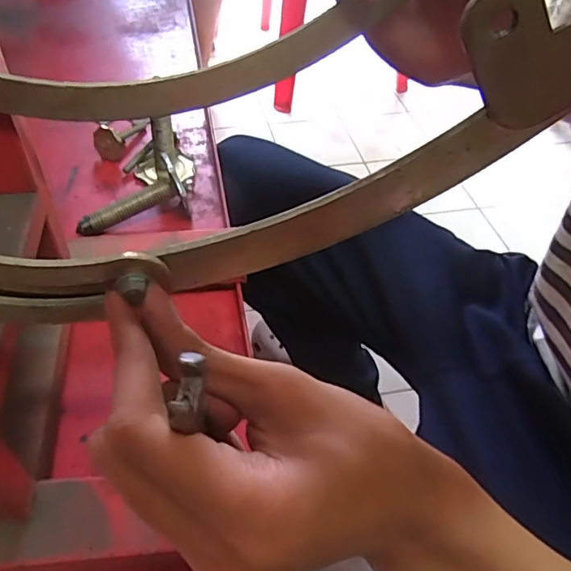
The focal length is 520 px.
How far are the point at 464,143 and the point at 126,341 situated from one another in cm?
11.7

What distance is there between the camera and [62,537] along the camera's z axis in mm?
249

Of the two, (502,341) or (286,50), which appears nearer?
(286,50)

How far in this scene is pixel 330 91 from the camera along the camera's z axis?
4.396ft

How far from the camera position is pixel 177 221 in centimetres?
43.4

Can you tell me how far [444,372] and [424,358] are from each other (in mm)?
19

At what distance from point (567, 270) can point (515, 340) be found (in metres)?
0.098

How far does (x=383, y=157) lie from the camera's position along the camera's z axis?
1.382m

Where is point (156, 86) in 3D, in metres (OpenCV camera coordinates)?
(-0.065, -0.099, 0.242)

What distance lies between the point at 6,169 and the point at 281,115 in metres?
1.268

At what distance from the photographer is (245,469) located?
142 millimetres

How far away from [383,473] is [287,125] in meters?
1.348

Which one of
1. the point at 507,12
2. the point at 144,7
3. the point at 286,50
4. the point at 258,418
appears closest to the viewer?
the point at 507,12

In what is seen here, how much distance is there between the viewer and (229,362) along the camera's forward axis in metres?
0.174

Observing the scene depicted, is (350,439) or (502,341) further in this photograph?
(502,341)

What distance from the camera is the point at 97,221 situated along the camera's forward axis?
40.9cm

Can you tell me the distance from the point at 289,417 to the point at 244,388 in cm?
1.7

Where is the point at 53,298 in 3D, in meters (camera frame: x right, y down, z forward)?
(-0.080, 0.004, 0.169)

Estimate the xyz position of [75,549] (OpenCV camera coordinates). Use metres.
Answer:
(-0.102, 0.125, 0.247)

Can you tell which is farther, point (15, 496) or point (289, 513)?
point (15, 496)

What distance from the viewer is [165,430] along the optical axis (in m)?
0.140

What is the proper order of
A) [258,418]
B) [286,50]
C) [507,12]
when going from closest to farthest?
[507,12], [258,418], [286,50]

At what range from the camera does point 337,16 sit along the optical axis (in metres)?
0.236
